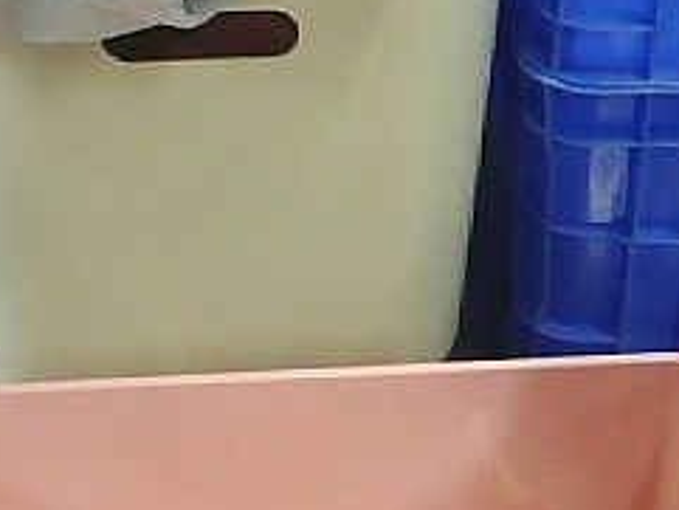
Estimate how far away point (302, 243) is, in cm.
59.5
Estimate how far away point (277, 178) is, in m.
0.58
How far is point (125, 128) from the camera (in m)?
0.56
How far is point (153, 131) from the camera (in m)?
0.56
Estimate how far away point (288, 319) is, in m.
0.61
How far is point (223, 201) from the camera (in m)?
0.58
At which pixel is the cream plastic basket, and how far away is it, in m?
(322, 201), 0.586 m
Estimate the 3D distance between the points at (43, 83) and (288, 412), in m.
0.16
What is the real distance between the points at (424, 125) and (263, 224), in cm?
8.1
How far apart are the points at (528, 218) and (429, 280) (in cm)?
6.1
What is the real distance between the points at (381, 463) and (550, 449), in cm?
6.5
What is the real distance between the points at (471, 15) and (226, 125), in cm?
11.0
